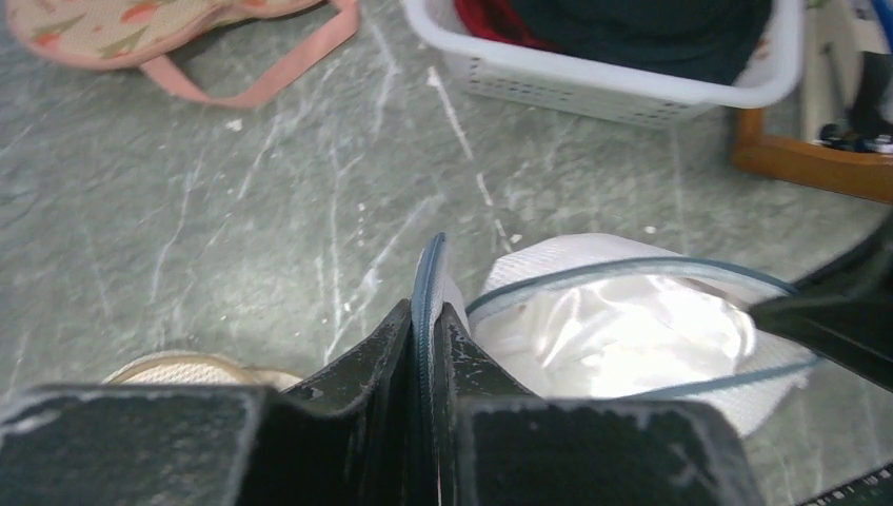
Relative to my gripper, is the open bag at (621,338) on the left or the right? Right
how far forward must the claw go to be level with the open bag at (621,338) 47 millimeters
